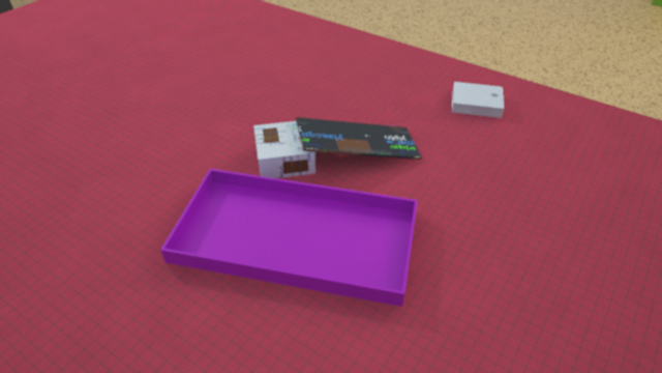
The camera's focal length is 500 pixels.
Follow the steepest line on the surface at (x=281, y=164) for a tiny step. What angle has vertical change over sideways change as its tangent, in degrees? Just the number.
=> 90
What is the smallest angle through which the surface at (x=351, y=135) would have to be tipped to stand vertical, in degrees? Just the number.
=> 76
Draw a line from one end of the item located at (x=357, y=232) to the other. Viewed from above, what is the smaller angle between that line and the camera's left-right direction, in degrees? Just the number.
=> 12
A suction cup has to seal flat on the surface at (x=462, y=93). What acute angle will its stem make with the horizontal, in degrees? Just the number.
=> 90
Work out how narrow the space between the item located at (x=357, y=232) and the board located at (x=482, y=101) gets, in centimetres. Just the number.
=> 23.6
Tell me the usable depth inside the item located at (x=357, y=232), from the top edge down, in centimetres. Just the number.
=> 2.0
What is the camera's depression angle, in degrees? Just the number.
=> 43
